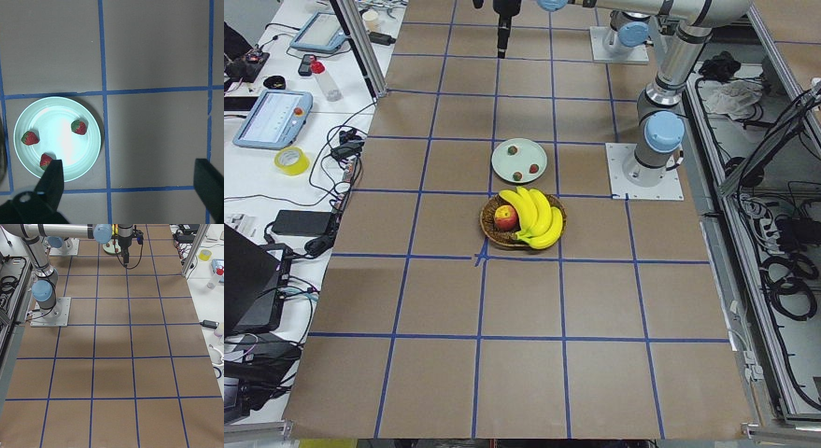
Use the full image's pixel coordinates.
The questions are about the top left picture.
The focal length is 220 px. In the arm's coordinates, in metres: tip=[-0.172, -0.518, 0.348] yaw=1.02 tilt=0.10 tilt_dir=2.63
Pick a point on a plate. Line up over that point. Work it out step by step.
Plate: pixel (60, 139)
Going straight down, the gripper lands at: (121, 112)
Error right in the image ≈ -0.145 m
Error up in the image ≈ -0.062 m
Image right, in the arm's axes = (cos(yaw), sin(yaw)) = (cos(1.02), sin(1.02)) = (0.523, 0.852)
Image up, in the arm's axes = (-sin(yaw), cos(yaw)) = (-0.852, 0.523)
Move = error right × image right + error up × image up = -0.145 × (0.523, 0.852) + (-0.062) × (-0.852, 0.523) = (-0.023, -0.156) m
Target = tip + move = (-0.172, -0.518) + (-0.023, -0.156) = (-0.195, -0.674) m
Length of the move = √((-0.023)² + (-0.156)²) = 0.158 m
Lined up before the move (within 0.02 m)? 0.158 ≥ 0.02, so no
